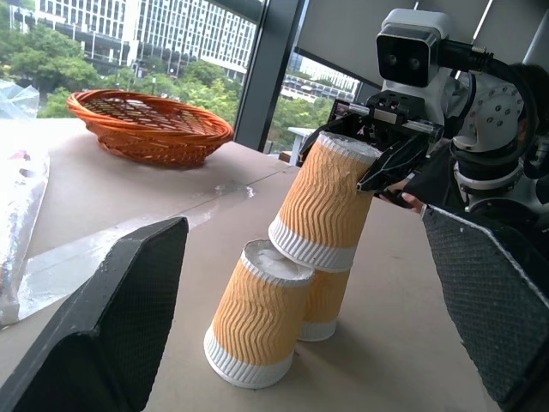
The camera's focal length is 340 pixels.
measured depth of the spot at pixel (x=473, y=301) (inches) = 3.0
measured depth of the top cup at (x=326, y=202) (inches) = 8.9
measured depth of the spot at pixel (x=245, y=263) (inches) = 8.7
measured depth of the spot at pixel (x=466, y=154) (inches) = 13.6
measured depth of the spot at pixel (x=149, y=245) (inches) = 3.0
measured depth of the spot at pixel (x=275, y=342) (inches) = 8.7
